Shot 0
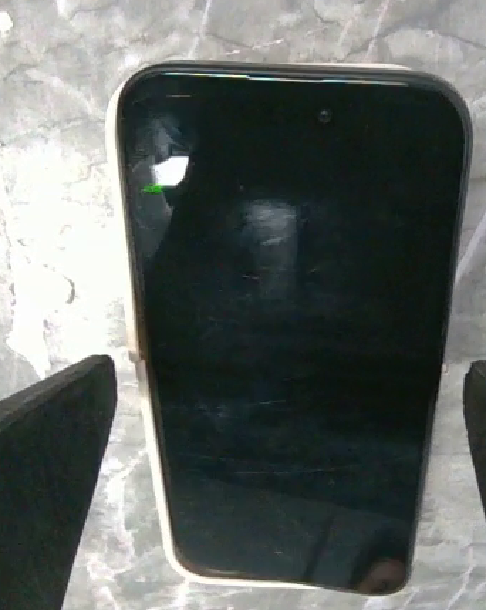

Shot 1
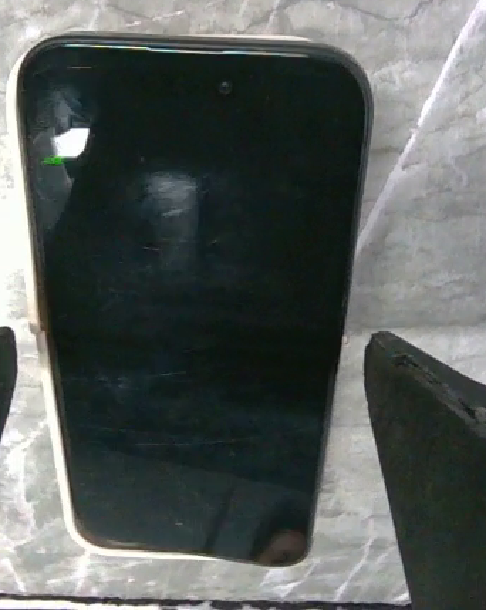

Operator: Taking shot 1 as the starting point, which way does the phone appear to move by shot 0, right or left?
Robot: right
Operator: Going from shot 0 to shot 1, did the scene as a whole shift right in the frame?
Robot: no
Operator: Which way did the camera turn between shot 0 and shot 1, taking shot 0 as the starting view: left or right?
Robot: right
